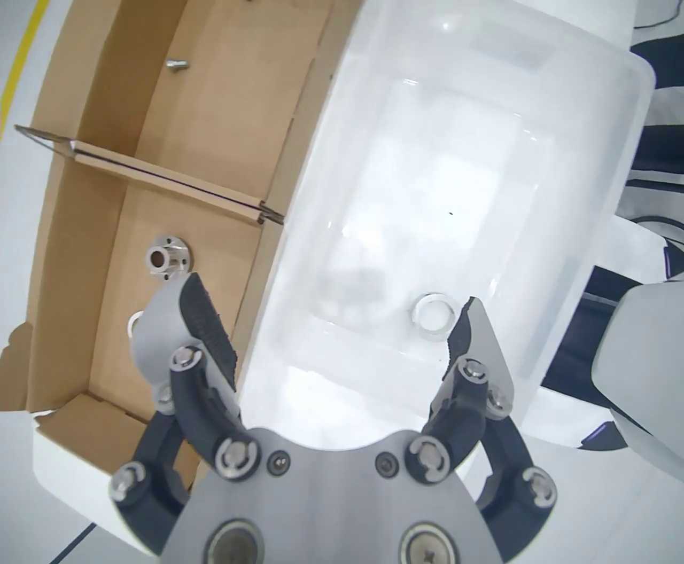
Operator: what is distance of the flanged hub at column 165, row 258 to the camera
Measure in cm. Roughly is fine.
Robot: 28
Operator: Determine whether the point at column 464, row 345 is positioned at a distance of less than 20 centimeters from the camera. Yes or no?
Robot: yes
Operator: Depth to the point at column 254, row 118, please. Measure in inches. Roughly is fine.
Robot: 11
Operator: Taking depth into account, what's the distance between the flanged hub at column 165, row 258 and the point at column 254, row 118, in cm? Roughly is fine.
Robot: 18
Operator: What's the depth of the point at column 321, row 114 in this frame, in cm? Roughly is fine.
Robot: 26
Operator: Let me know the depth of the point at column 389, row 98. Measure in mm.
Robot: 256
